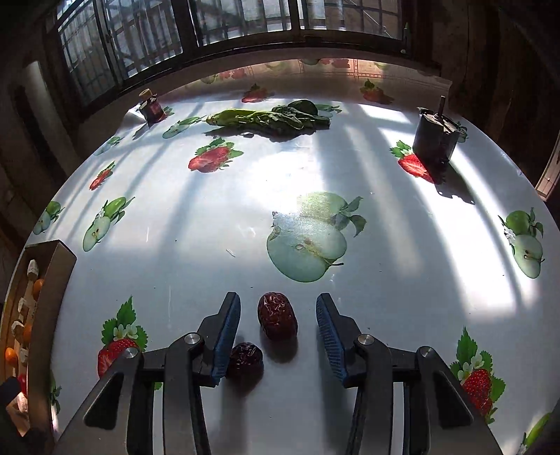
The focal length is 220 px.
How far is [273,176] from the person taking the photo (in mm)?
215

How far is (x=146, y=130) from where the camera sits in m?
0.412

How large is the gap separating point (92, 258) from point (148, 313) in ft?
0.423

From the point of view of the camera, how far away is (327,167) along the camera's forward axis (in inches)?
8.50

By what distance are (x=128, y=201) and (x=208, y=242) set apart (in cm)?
15.8

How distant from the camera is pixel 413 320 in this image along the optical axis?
4.59 inches

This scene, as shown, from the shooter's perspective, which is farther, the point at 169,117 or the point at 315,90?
the point at 169,117

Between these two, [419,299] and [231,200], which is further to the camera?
[231,200]

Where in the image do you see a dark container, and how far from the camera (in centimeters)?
(436,139), 18.2 centimeters

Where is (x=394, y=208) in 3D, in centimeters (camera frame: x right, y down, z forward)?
(10.8, -3.1, 17.4)

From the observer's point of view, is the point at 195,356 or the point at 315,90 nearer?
the point at 195,356

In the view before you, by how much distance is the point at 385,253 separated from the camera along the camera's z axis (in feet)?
0.490

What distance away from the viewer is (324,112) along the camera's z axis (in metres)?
0.310

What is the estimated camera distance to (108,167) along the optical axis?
32.8 centimetres

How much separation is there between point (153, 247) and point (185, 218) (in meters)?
0.043

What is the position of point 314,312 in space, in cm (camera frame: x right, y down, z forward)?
(2.5, 4.6, 13.2)

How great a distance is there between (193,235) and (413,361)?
0.182 m

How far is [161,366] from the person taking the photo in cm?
6.4

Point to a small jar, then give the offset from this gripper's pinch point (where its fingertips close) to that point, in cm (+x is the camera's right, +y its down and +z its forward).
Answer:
[151,106], offset (-33.1, -39.2, 28.1)

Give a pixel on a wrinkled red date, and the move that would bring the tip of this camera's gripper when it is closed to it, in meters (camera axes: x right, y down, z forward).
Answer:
(277, 316), offset (-0.001, 0.006, -0.012)
